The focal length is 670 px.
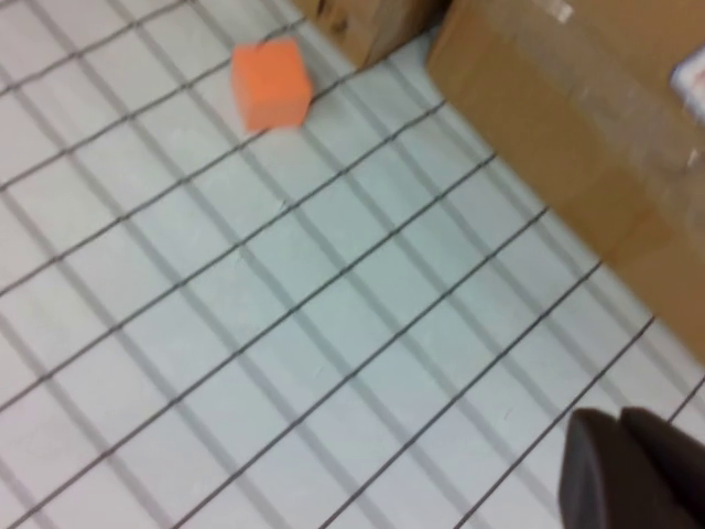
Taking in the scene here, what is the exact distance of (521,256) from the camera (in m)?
0.417

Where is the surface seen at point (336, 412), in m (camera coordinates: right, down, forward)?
(-0.007, 0.071, 0.359)

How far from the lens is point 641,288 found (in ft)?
1.359

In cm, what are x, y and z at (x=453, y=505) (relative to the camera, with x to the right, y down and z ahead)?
(5.5, 12.1, 35.9)

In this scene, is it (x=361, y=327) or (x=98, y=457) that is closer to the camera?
(x=98, y=457)

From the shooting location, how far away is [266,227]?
37.8 centimetres

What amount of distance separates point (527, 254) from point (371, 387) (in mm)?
134

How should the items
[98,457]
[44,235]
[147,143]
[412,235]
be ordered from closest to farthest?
[98,457] → [44,235] → [147,143] → [412,235]

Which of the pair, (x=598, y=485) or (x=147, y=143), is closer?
(x=598, y=485)

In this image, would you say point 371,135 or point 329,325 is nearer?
point 329,325

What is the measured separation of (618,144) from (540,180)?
0.237ft

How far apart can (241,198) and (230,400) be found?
11.3 centimetres

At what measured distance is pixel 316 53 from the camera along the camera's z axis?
1.368 feet

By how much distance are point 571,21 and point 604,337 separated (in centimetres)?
19.4

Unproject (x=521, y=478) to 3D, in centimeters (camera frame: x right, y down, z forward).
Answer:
(9.5, 11.1, 37.3)

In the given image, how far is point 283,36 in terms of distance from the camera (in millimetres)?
415

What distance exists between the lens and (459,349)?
1.273 ft

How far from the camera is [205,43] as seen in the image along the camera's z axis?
401mm

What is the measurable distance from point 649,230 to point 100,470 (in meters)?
0.312

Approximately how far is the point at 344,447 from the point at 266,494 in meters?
0.047

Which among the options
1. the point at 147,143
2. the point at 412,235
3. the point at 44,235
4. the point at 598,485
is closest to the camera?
the point at 598,485

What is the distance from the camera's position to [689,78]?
0.956ft

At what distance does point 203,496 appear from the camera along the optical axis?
0.330 metres
